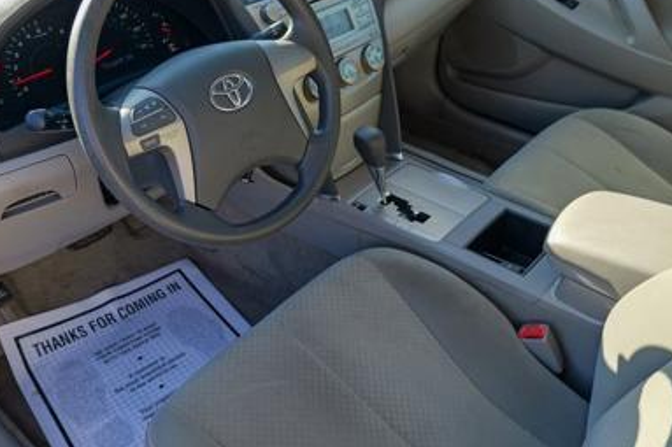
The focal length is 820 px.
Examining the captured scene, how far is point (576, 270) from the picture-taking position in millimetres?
1343

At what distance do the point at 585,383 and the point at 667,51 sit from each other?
1081mm

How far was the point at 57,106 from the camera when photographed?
1.44 meters

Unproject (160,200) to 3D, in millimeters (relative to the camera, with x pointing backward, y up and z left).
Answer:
(-1249, 35, 268)

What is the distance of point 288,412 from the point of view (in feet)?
3.90

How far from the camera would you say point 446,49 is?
8.16 ft

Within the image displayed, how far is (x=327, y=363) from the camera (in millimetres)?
1270

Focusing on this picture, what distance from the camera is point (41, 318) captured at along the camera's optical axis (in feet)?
5.87

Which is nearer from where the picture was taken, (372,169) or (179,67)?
(179,67)

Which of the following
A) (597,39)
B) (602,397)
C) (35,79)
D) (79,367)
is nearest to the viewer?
(602,397)

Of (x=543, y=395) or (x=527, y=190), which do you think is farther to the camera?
(x=527, y=190)

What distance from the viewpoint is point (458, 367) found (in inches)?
51.9

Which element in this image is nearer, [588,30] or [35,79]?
[35,79]

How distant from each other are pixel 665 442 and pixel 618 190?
101 cm

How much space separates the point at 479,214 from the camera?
166 cm

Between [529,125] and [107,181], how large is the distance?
5.03 feet

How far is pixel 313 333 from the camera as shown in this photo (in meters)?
1.30

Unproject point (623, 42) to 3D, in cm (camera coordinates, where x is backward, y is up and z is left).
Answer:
(-214, 47, -75)

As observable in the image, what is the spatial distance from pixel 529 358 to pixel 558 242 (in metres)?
0.20

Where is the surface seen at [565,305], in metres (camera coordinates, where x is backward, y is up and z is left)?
(-1.39, -0.14, -0.39)

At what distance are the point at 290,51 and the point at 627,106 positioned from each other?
121cm

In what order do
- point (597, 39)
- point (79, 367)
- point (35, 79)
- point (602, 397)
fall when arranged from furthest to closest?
1. point (597, 39)
2. point (79, 367)
3. point (35, 79)
4. point (602, 397)

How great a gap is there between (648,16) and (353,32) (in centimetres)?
84
